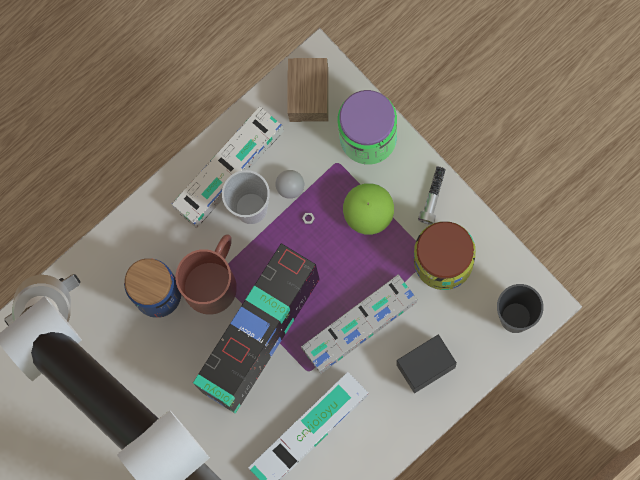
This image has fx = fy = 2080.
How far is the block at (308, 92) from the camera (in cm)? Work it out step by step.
Actual size ~ 9.4 cm
Endpoints: (308, 58), (308, 121)
Size in pixels = 121 - 58 = 63 px
Depth = focal length * actual size / size in pixels = 2080 * 9.4 / 63 = 310.3 cm
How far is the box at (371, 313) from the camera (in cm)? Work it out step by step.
Actual size ~ 17.8 cm
Endpoints: (310, 360), (408, 287)
Size in pixels = sqrt((408 - 310)**2 + (360 - 287)**2) = 122 px
Depth = focal length * actual size / size in pixels = 2080 * 17.8 / 122 = 303.5 cm
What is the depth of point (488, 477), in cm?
391.5
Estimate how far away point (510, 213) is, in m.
4.000
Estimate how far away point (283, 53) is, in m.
4.071
